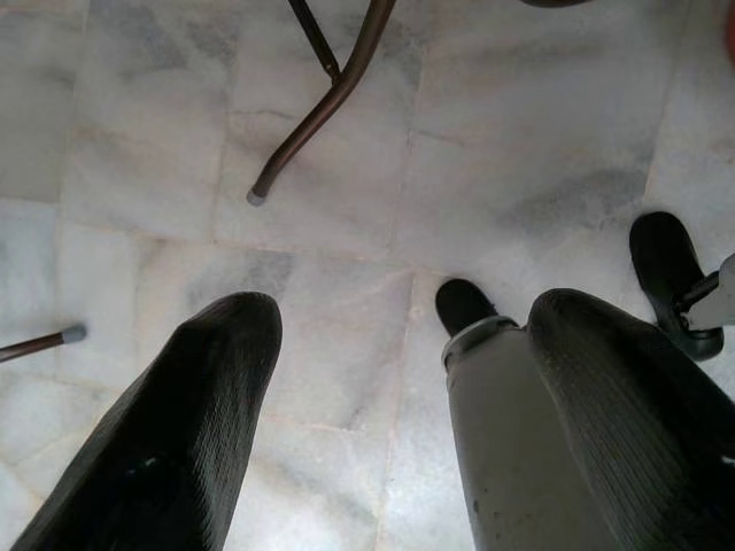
Need the closer of pixel <33, 102> and pixel <651, 253> to the camera.
pixel <651, 253>
